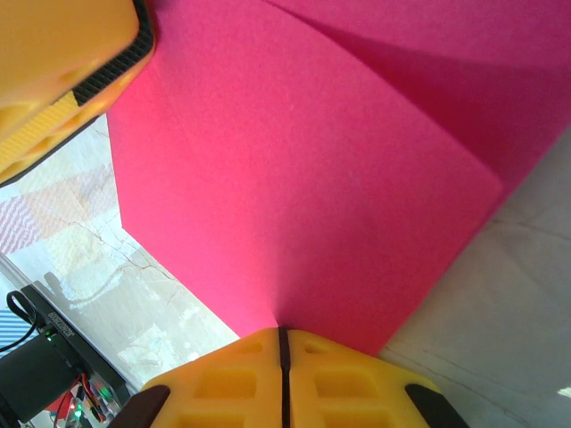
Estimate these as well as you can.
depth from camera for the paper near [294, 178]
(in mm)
Roughly 64 mm.
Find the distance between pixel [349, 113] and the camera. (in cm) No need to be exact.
Maybe 5 cm.
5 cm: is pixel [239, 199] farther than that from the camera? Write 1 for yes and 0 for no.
1
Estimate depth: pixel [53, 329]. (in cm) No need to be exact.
The depth is 34 cm.
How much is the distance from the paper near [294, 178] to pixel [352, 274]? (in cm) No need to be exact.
2 cm or so.
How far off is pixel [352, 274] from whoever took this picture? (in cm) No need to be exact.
I'd estimate 7 cm.
